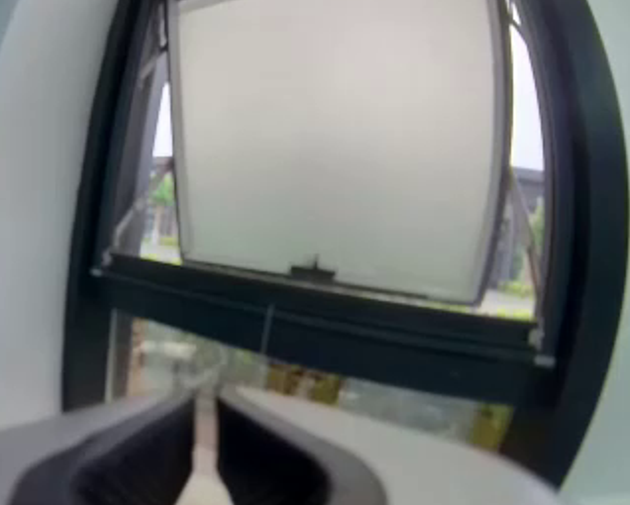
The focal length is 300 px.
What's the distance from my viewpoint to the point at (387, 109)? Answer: 26 inches.
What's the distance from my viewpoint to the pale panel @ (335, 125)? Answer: 27 inches.
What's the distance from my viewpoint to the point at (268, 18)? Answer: 24 inches.
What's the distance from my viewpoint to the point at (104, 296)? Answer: 21 inches.
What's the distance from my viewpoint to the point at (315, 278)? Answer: 30 inches.
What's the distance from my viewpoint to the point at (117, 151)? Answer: 21 inches.
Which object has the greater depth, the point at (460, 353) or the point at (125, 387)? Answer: The point at (125, 387).
